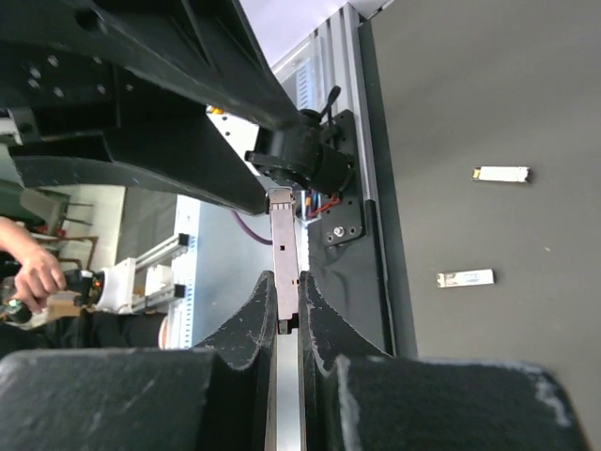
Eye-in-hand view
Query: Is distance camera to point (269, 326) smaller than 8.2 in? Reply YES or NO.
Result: YES.
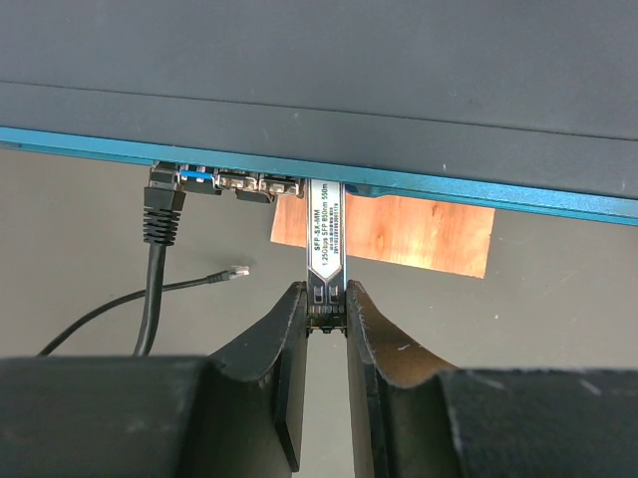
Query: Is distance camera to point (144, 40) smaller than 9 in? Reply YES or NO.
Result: YES.
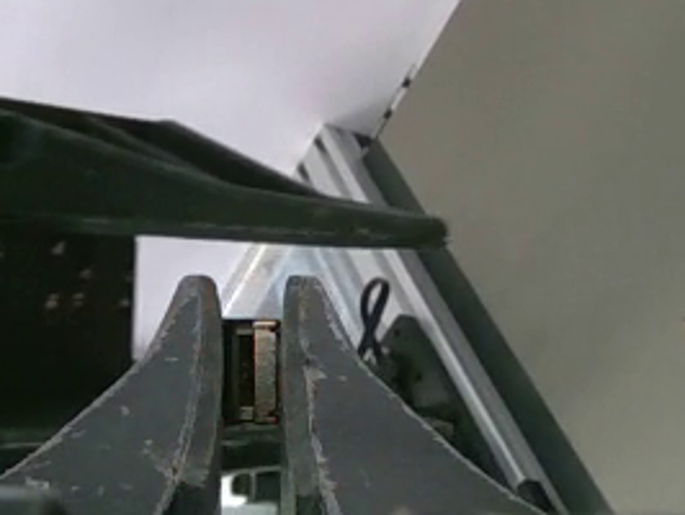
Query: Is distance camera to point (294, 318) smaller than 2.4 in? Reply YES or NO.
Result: NO.
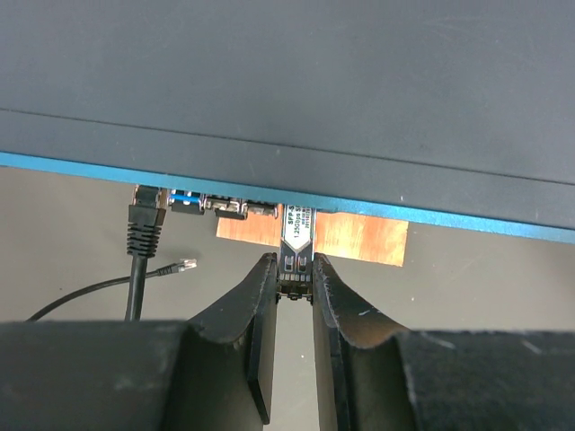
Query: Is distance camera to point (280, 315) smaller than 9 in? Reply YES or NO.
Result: NO.
